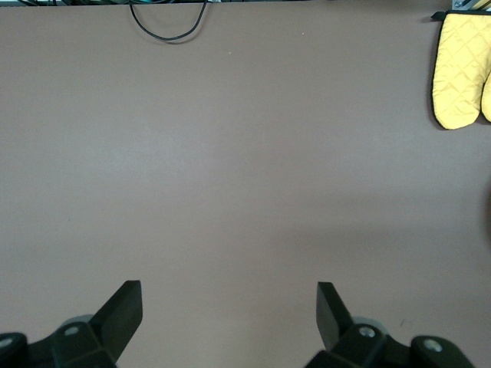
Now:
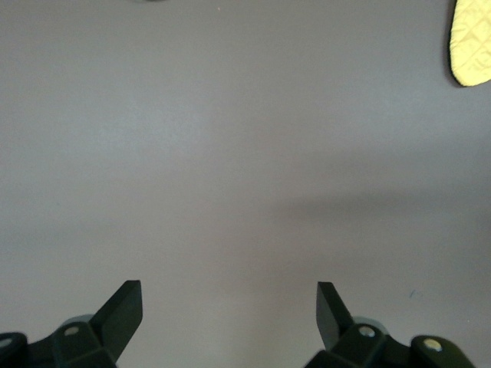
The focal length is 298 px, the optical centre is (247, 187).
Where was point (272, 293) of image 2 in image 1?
[267, 316]
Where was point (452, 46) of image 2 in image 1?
[434, 94]
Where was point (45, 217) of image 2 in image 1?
[55, 231]
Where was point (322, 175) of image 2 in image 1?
[318, 203]
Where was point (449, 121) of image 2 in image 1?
[434, 159]
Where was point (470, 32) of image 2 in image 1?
[450, 83]
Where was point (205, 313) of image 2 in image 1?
[201, 333]
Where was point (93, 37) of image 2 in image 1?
[117, 71]
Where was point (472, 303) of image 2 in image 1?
[461, 335]
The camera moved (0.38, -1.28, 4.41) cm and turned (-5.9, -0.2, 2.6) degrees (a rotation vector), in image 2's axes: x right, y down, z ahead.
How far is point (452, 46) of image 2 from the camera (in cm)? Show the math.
Same point in image 1: (434, 94)
Lens distortion: small
With the camera's turn undone = (434, 94) rotated by (5.9, 0.2, -2.6) degrees = (438, 50)
Parallax in x = 438 - 452 = -14 px
Pixels from centre = 438 - 247 = 191 px
Depth = (focal length × move right - pixels from centre × move ahead) / parallax = (298 × 0.38 - 191 × 4.41) / (-14) = (113.24 - 842.31) / (-14) = -729.07 / (-14) = 52.1 cm
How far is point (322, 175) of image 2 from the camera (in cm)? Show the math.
Same point in image 1: (318, 203)
Lens distortion: small
With the camera's turn undone = (318, 203) rotated by (5.9, 0.2, -2.6) degrees = (319, 169)
Parallax in y = 169 - 175 = -6 px, too small to triangulate
Depth by eye ≈ 58.1 cm
